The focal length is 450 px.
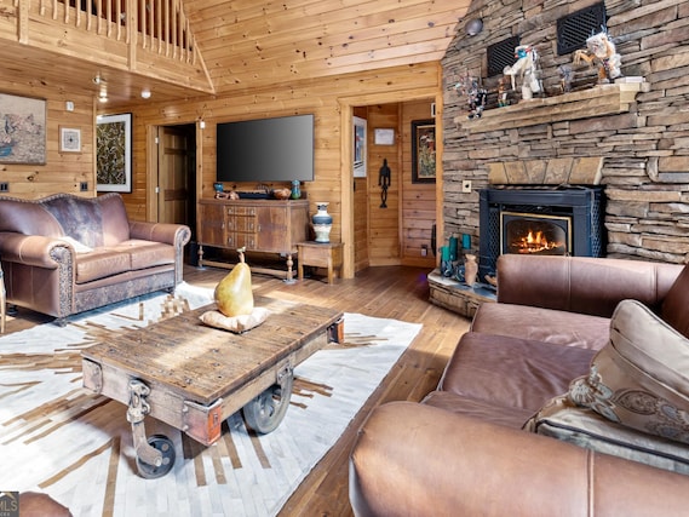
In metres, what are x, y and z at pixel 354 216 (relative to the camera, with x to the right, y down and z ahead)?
(0.12, -0.53, 5.60)

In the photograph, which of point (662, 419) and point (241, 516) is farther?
point (241, 516)

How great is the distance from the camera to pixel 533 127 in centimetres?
358

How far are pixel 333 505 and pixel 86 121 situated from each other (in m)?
6.05

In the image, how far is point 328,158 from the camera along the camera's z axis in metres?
5.41

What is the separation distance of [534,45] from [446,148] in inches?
48.1

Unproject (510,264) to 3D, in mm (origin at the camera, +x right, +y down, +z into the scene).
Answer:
(838, 30, 2292)

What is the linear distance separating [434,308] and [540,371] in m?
2.54

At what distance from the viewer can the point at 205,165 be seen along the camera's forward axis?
249 inches

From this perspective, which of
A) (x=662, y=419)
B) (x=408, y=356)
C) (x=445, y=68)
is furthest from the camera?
(x=445, y=68)

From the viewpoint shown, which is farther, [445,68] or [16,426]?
[445,68]

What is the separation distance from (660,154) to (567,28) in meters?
1.17

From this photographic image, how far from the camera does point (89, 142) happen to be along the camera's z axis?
229 inches

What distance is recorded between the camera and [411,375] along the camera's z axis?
2.54 m

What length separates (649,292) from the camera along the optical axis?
199 centimetres

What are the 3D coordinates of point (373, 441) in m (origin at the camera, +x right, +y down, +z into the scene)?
(0.05, 0.29, 0.72)

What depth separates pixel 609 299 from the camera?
209 cm

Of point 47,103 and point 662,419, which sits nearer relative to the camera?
point 662,419

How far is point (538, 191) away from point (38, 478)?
3.36 metres

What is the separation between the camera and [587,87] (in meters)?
3.11

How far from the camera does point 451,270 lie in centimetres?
417

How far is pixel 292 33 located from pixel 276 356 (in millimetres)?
4346

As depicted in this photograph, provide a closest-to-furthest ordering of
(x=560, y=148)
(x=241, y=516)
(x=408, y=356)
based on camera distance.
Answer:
(x=241, y=516) → (x=408, y=356) → (x=560, y=148)
